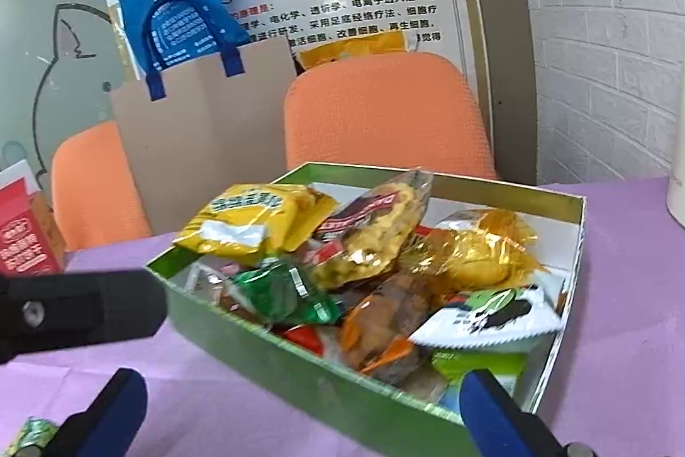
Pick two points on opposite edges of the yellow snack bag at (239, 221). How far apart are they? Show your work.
Physical span ≈ 9.5 cm
Opposite edges: (189, 221), (321, 221)
Span in pixels = 321 - 189 = 132 px
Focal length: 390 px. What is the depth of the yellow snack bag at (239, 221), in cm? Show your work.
Depth = focal length × physical span / span in pixels = 390 × 9.5 / 132 = 28.1 cm
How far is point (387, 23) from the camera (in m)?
0.78
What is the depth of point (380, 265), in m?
0.20
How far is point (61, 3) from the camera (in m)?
0.82
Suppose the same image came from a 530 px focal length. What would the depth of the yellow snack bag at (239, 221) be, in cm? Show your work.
Depth = focal length × physical span / span in pixels = 530 × 9.5 / 132 = 38.1 cm
